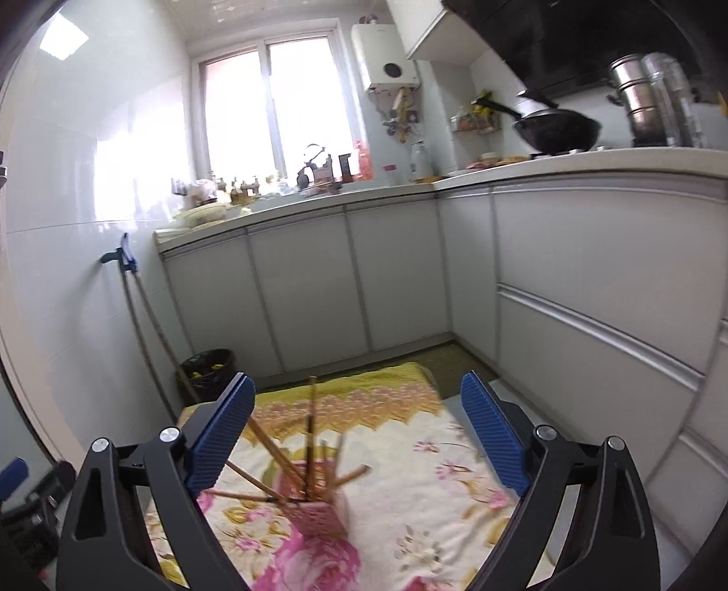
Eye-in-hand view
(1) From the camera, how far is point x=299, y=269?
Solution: 111.3 cm.
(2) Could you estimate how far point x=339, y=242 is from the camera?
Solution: 111.6 cm.
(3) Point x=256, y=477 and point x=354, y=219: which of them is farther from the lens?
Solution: Point x=354, y=219.
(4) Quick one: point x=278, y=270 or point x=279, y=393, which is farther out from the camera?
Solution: Point x=278, y=270.
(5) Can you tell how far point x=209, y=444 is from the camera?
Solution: 7.2 cm.
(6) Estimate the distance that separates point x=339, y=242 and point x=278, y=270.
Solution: 27.2 cm.
